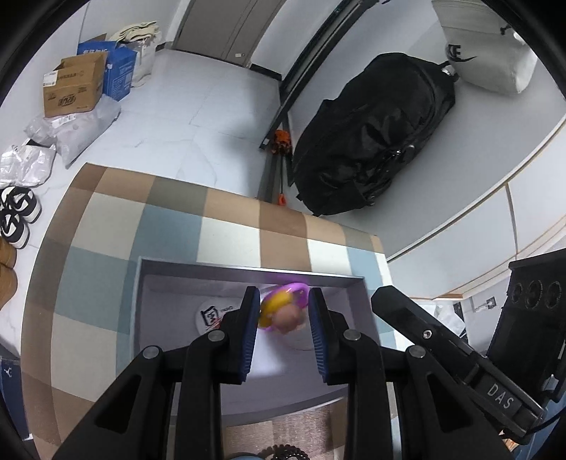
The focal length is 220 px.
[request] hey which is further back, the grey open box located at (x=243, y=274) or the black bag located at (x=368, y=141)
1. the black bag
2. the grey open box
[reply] 1. the black bag
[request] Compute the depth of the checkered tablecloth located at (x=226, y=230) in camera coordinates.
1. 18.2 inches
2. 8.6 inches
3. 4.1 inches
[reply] 2. 8.6 inches
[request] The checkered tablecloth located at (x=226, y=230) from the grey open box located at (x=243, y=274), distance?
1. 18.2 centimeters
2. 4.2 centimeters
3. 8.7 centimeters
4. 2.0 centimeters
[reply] 3. 8.7 centimeters
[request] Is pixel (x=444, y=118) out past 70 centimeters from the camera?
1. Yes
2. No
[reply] 2. No
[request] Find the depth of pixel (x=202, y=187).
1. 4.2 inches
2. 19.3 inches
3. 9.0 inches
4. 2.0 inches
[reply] 3. 9.0 inches
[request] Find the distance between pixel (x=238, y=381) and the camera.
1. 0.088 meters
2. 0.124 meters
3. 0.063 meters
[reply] 3. 0.063 meters
